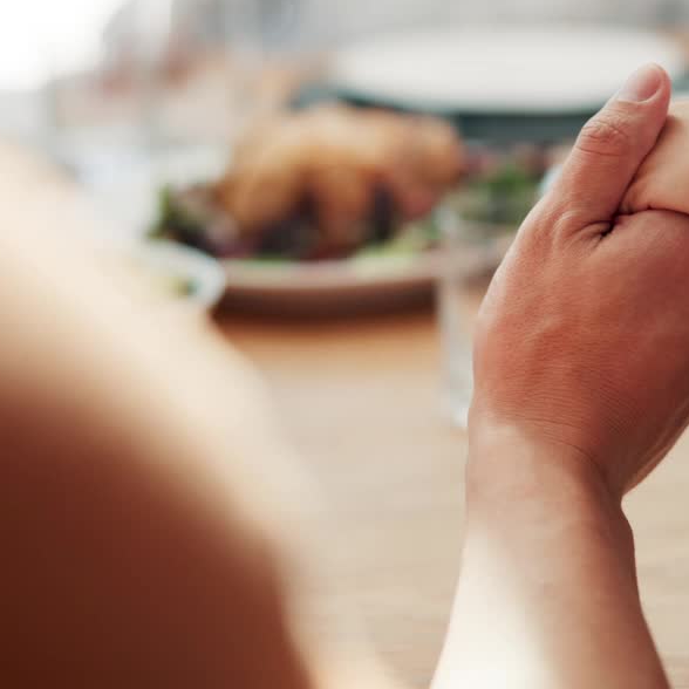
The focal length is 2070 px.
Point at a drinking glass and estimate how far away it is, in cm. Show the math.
Pixel: (470, 272)
Opposite edges: (450, 416), (497, 155)
Size in pixels = sqrt((497 - 450)**2 + (416 - 155)**2) = 265 px
Physical size ~ 12.4 cm
Distance = focal length * physical size / size in pixels = 2070 * 12.4 / 265 = 96.9 cm
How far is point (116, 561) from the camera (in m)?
0.575
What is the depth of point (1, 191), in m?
0.580
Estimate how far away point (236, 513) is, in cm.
58.8
